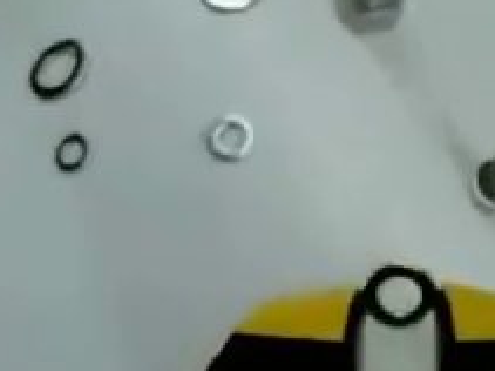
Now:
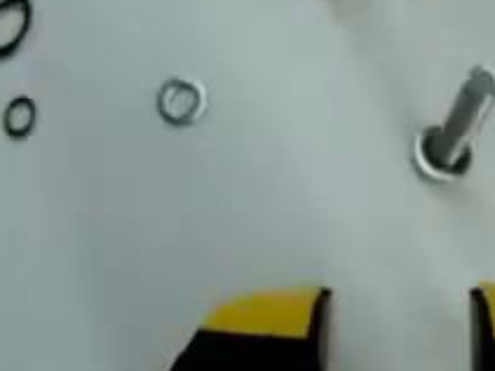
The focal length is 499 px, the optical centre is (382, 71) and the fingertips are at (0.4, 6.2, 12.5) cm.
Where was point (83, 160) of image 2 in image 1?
[135, 194]
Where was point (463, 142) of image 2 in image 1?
out of view
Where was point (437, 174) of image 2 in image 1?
[491, 204]
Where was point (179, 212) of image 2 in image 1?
[230, 239]
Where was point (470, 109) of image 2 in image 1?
out of view
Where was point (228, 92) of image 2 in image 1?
[276, 130]
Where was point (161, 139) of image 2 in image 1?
[212, 174]
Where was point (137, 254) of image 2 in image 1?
[187, 278]
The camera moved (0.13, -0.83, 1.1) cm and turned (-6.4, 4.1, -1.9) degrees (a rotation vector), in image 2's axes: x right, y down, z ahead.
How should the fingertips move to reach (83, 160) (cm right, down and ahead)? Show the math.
Same point in image 1: (135, 194)
Lens distortion: large, but it mostly cancels out here
With the camera's turn undone = (135, 194) rotated by (6.4, -4.1, 1.9) degrees = (91, 131)
Parallax in y = 131 - 160 = -29 px
Pixels from centre = 131 - 71 = 60 px
Depth = (focal length · move down - pixels from centre · move ahead) / parallax = (499 · (-0.83) - 60 · 1.1) / (-29) = (-414.17 - 66) / (-29) = -480.17 / (-29) = 16.6 cm
Right of the camera ≈ -11.6 cm
Down from the camera ≈ 3.5 cm
Offset = (right, down, depth) - fingertips = (-11.6, 3.5, 16.6) - (0.4, 6.2, 12.5) = (-12.0, -2.7, 4.1) cm
If I closed now, would that point be between the fingertips? no
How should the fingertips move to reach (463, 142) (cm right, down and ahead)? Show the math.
Same point in image 1: out of view, so can't triangulate
Estimated depth ≈ 15.1 cm
Right of the camera = (x - centre x) · depth / focal length = (463 - 382) · 15.1 / 499 = 2.5 cm
Down from the camera = (y - centre y) · depth / focal length = (142 - 71) · 15.1 / 499 = 2.1 cm
Offset = (right, down, depth) - fingertips = (2.5, 2.1, 15.1) - (0.4, 6.2, 12.5) = (2.1, -4.1, 2.6) cm
If I closed now, would that point be between the fingertips? no
